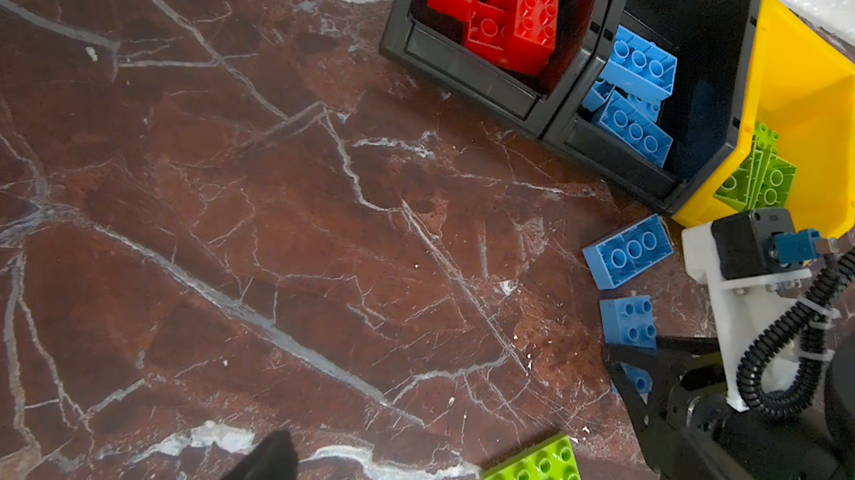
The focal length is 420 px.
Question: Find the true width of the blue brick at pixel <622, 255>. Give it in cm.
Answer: Approximately 3.3 cm.

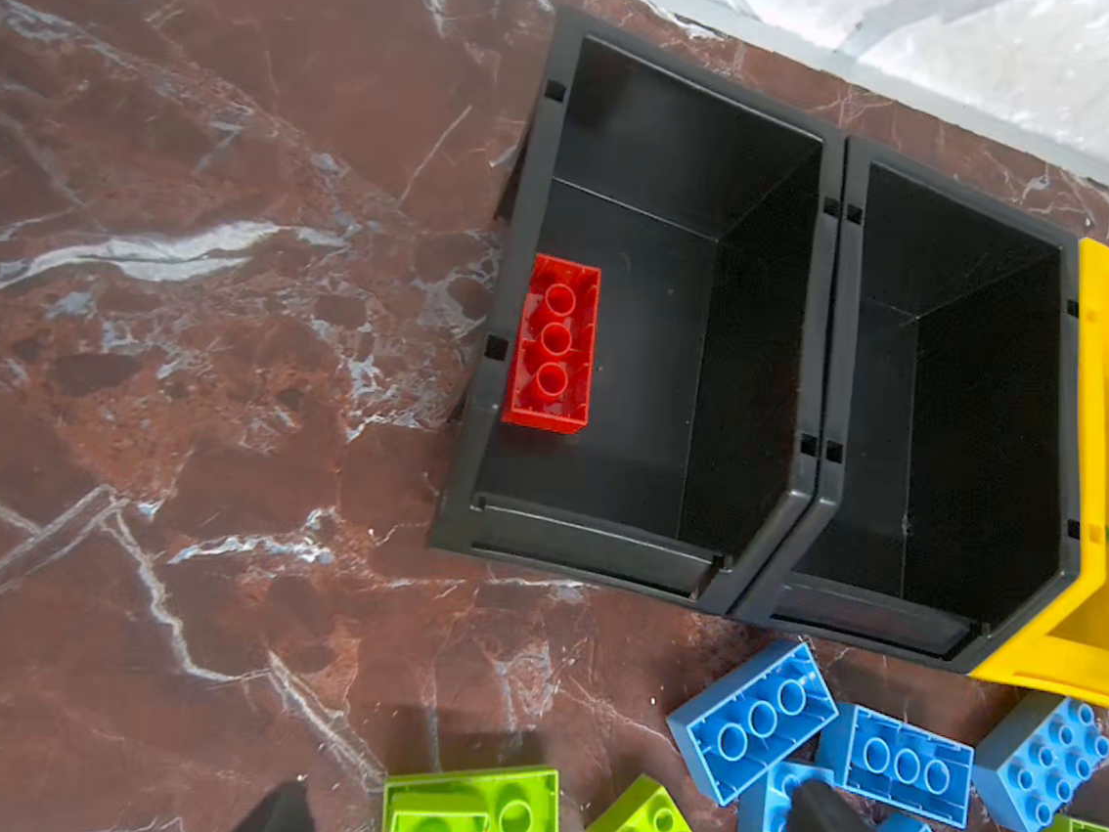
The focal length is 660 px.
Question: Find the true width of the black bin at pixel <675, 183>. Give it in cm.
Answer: Approximately 11.9 cm.

